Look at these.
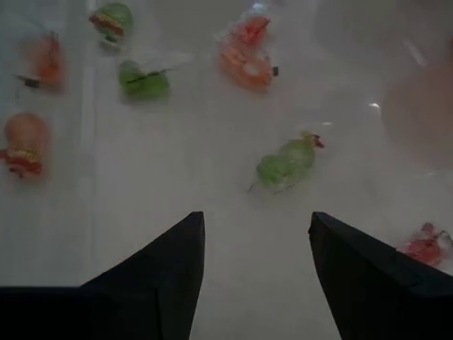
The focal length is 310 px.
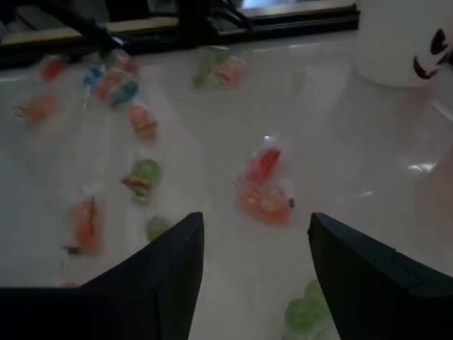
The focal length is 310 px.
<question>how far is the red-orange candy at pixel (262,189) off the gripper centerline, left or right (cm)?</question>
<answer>Right by 1.7 cm</answer>
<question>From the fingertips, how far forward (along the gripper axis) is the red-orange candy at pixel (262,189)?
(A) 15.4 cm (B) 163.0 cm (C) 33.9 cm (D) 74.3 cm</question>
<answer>A</answer>
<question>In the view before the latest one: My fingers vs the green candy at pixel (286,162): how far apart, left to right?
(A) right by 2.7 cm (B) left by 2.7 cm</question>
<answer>A</answer>
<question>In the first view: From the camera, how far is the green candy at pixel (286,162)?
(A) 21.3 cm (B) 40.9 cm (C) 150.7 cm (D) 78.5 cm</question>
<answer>A</answer>
